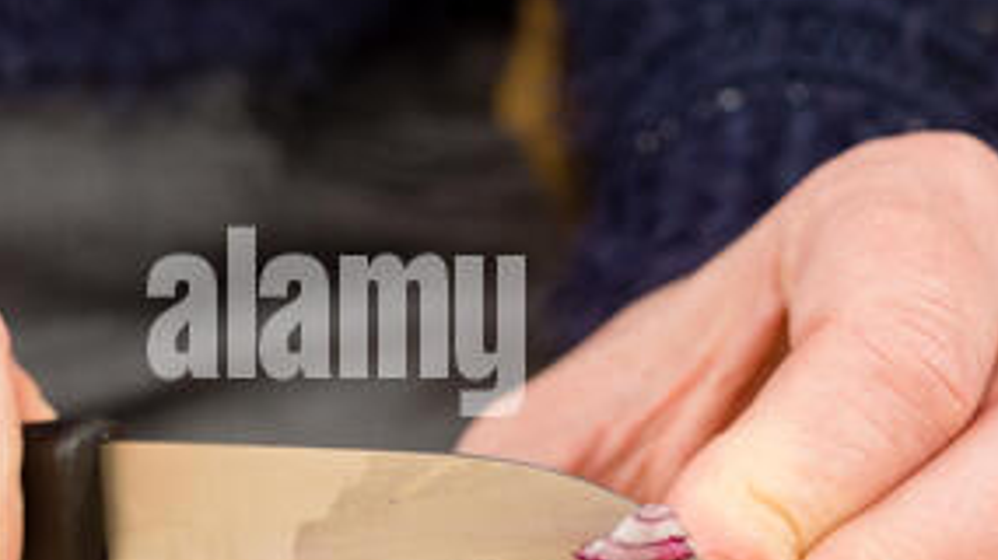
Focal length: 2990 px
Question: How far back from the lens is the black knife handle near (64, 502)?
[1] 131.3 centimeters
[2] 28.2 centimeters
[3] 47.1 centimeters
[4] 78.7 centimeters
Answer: 3

